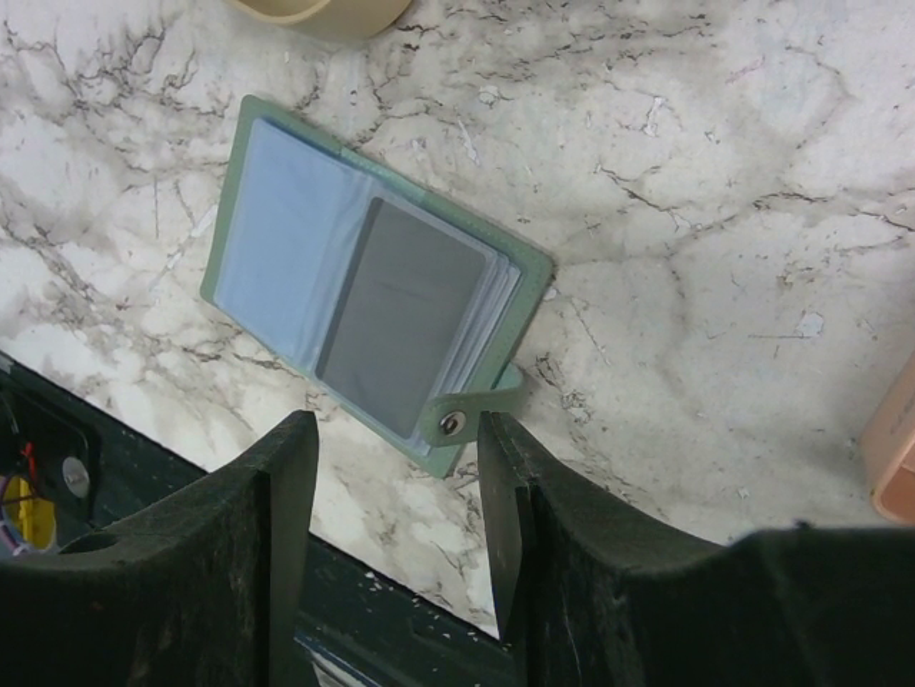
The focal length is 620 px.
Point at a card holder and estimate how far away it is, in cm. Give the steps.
Pixel: (375, 282)
Edge pixels: (311, 380), (417, 186)
Size in the image = √((417 - 311)² + (380 - 186)²) = 221 px
Physical size ≈ 9.7 cm
Depth = focal length · physical size / size in the image = 620 · 9.7 / 221 = 27.2 cm
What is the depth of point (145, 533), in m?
0.08
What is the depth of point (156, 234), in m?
0.33
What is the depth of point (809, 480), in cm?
19.2
